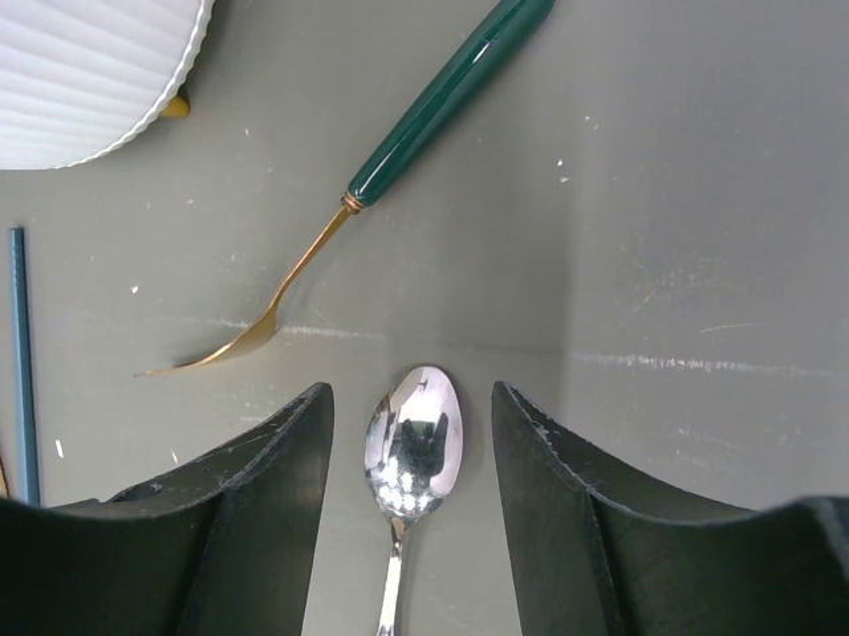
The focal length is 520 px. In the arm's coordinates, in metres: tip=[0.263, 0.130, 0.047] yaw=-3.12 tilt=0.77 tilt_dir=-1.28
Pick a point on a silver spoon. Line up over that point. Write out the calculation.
Silver spoon: at (414, 437)
Where the gripper would land: (437, 367)
Offset right in the image ≈ -0.007 m
Offset up in the image ≈ -0.024 m
Image right, in the arm's axes = (cos(yaw), sin(yaw)) = (cos(-3.12), sin(-3.12)) = (-1.000, -0.022)
Image up, in the arm's axes = (-sin(yaw), cos(yaw)) = (0.022, -1.000)
Move = offset right × image right + offset up × image up = -0.007 × (-1.000, -0.022) + (-0.024) × (0.022, -1.000) = (0.006, 0.024) m
New position = tip + move = (0.263, 0.130) + (0.006, 0.024) = (0.269, 0.154) m
Distance to move = √(0.006² + 0.024²) = 0.025 m
Lined up before moving (within 0.02 m)? 0.025 ≥ 0.02, so no
